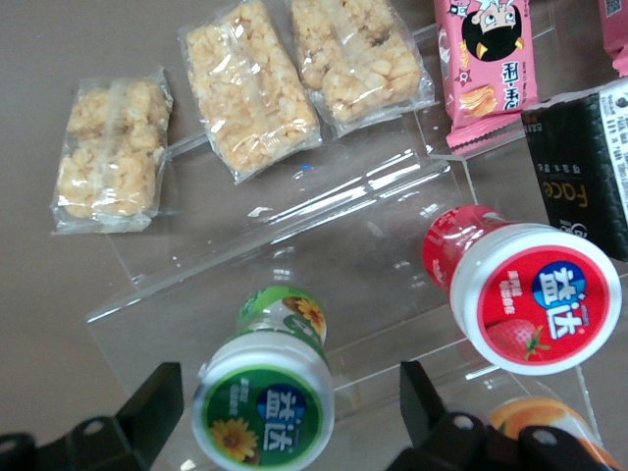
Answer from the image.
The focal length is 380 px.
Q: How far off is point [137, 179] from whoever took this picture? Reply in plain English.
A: From the viewpoint of this photo, point [137, 179] is 24.3cm away.
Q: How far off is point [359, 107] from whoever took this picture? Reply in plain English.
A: From the viewpoint of this photo, point [359, 107] is 23.2cm away.
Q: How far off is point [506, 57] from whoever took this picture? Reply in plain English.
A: From the viewpoint of this photo, point [506, 57] is 21.5cm away.
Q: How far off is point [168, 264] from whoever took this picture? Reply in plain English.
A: From the viewpoint of this photo, point [168, 264] is 30.7cm away.
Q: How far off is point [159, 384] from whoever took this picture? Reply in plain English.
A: From the viewpoint of this photo, point [159, 384] is 12.0cm away.
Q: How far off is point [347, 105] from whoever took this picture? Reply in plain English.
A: From the viewpoint of this photo, point [347, 105] is 23.3cm away.
